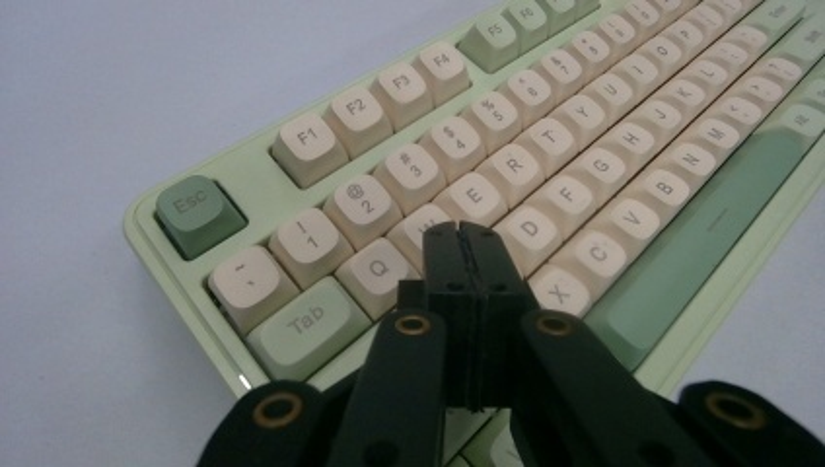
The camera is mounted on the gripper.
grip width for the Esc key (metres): 0.020
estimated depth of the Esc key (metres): 0.113
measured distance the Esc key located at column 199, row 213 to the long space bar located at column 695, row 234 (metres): 0.147
